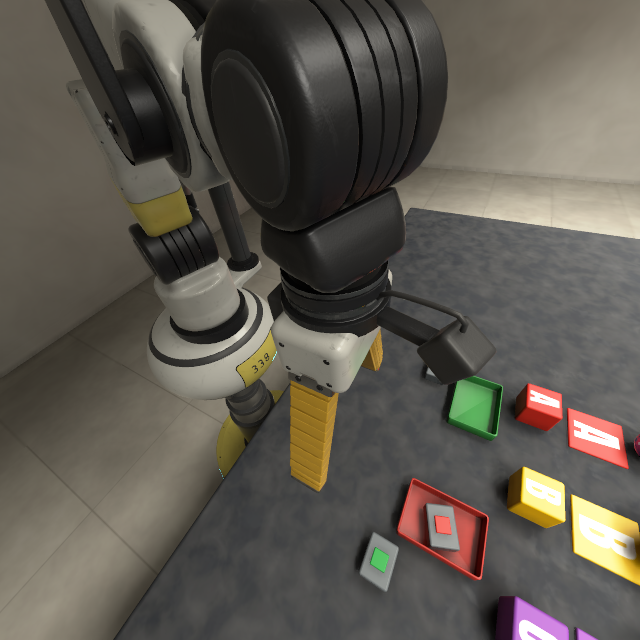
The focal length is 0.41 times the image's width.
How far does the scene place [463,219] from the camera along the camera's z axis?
1323mm

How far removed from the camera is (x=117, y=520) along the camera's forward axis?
4.197ft

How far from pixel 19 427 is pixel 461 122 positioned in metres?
5.011

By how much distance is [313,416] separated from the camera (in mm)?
202

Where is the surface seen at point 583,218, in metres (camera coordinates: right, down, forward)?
(2.547, -0.981, 2.731)

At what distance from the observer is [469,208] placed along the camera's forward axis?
120.38 inches

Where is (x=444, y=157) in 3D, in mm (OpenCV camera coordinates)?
(1684, -2198, 3823)

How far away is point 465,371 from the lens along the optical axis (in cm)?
13.1

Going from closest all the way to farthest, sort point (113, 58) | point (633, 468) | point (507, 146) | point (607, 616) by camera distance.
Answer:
point (113, 58) → point (607, 616) → point (633, 468) → point (507, 146)

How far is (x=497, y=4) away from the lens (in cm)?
277.3

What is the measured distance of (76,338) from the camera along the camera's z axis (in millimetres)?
2136

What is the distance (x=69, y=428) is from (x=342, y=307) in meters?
2.157

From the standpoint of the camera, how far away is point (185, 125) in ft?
0.452

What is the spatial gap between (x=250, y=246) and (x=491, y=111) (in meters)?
3.220

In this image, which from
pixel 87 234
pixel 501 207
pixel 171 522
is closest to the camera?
pixel 171 522

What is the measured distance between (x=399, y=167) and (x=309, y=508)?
0.637 m

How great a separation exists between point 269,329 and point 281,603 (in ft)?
1.695

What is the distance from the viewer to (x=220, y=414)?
5.258 ft

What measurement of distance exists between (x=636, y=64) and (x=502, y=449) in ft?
13.699

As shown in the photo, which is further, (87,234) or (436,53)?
(87,234)

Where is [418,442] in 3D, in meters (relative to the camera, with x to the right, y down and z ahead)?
(0.224, 0.278, 0.642)

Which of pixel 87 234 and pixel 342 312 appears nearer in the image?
pixel 342 312

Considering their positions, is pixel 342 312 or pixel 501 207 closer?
pixel 342 312
